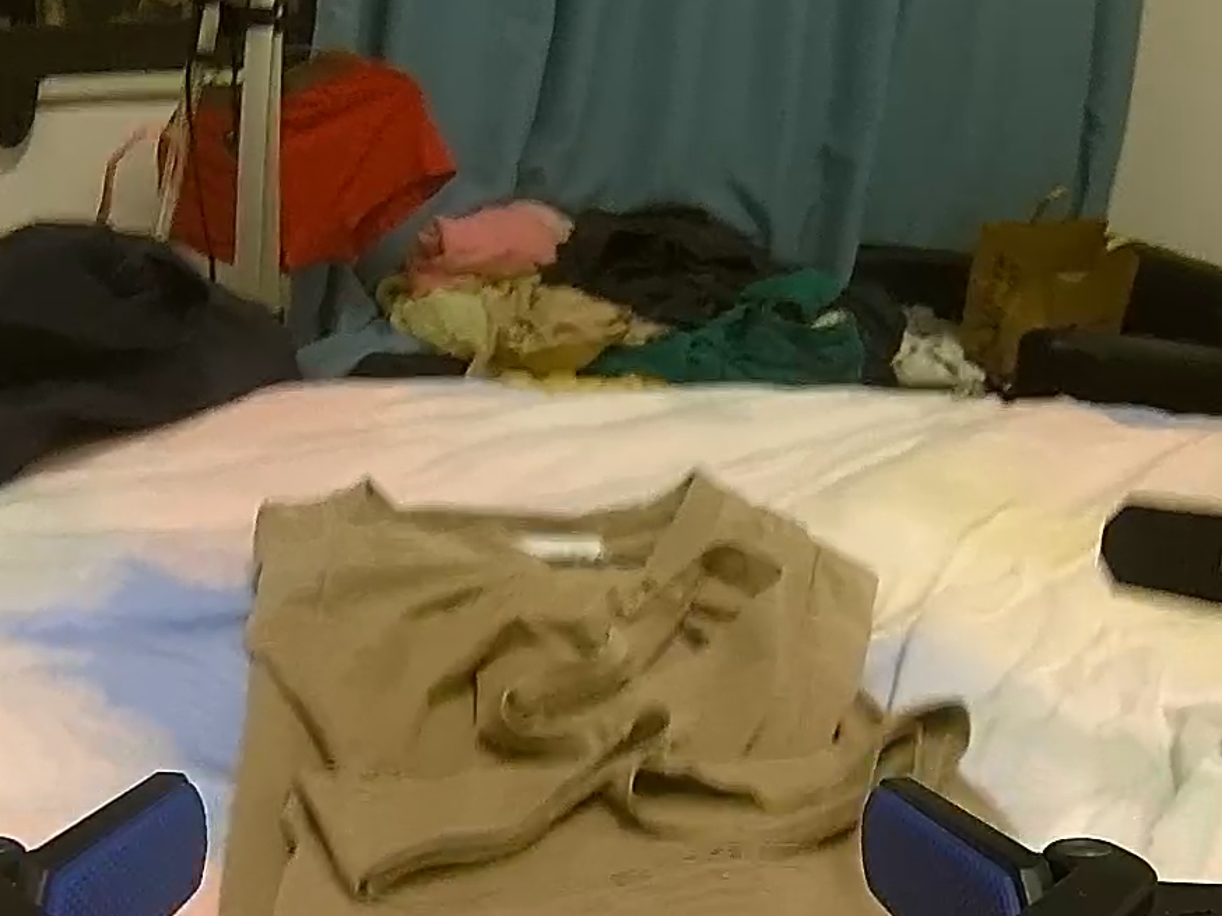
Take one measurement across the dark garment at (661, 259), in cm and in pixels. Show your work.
True size ≈ 26.9 cm
Opposite edges: (576, 226), (742, 290)
Size in the image = √((742 − 576)² + (290 − 226)²) = 178 px
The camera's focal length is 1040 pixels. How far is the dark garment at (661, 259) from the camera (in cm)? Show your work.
Distance = focal length × true size ÷ size in the image = 1040 × 26.9 ÷ 178 = 157.2 cm
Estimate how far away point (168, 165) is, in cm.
121.6
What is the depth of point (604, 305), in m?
1.433
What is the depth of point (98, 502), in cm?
54.5
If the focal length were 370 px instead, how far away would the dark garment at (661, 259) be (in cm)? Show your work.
Distance = focal length × true size ÷ size in the image = 370 × 26.9 ÷ 178 = 55.9 cm
